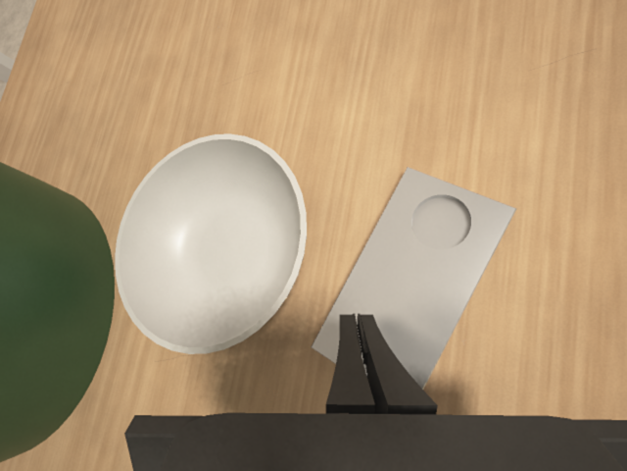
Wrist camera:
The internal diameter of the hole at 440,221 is 1 in.
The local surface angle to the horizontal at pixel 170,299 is 49°.
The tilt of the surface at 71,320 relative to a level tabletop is 85°.
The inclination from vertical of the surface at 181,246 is 58°.
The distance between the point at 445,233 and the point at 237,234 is 4 in.
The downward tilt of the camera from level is 66°.
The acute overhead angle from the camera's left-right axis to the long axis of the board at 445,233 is 60°.
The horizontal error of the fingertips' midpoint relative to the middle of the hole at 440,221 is 2 in.
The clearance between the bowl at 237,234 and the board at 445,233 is 1 in.
